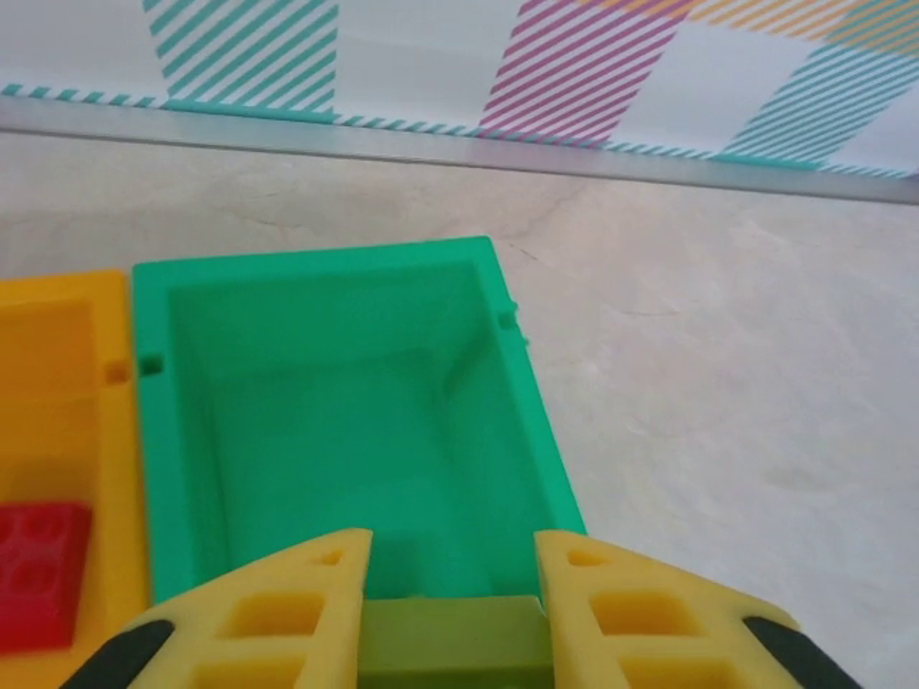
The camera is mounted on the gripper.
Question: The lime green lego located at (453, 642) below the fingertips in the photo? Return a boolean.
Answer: True.

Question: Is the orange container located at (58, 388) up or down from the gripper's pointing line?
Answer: Move the gripper down.

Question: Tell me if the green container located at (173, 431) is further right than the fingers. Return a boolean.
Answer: false

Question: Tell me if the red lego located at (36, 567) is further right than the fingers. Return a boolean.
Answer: false

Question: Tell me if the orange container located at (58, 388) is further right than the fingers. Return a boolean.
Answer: false

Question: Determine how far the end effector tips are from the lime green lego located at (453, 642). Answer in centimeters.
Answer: The gap is 1.9 cm.

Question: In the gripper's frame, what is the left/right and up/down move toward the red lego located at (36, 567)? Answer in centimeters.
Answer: The gripper should go 13.5 cm left and 7.1 cm down.

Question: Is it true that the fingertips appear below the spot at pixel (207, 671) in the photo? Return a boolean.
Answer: False.

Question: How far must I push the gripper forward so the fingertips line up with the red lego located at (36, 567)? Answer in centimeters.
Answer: Roughly 6.3 cm.

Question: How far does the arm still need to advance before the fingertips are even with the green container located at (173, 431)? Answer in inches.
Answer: 2.4 in along the approach axis.

